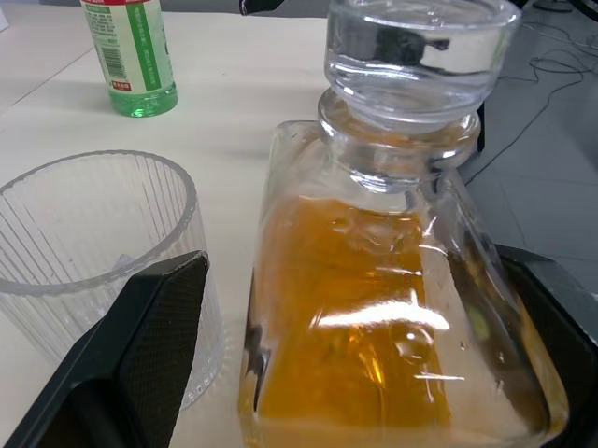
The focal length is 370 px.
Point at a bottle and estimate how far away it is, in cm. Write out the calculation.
Location: (127, 27)
Endpoints: (100, 61), (166, 48)
Size in the image = sqrt((166 - 100)^2 + (61 - 48)^2) = 67 px
Actual size ≈ 5.7 cm
Depth = focal length * actual size / size in the image = 370 * 5.7 / 67 = 31.5 cm
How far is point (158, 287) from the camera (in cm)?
7.1
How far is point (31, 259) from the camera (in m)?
0.125
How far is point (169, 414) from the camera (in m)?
0.071
